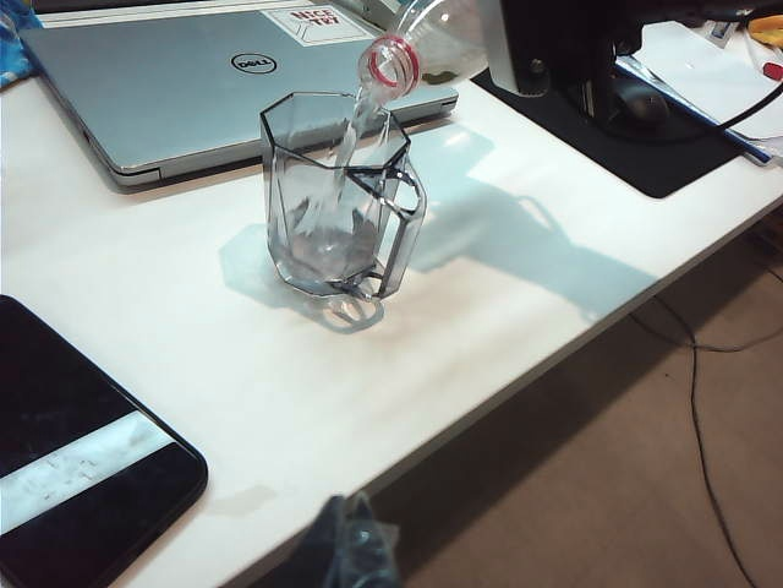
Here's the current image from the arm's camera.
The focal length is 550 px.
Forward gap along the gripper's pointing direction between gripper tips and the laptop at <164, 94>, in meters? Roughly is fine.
Around 0.40 m to go.
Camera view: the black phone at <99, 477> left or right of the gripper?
It's left for the black phone at <99, 477>.
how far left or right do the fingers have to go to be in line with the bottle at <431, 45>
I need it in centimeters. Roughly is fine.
It comes to 2 cm right.
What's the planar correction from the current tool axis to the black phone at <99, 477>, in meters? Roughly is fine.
Shift 0.12 m left and 0.11 m down.
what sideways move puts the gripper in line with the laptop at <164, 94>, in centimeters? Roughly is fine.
Roughly 18 cm left.
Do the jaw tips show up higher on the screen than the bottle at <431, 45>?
No.
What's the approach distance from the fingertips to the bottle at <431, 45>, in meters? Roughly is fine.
Close to 0.27 m.
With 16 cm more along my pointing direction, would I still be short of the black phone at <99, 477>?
no
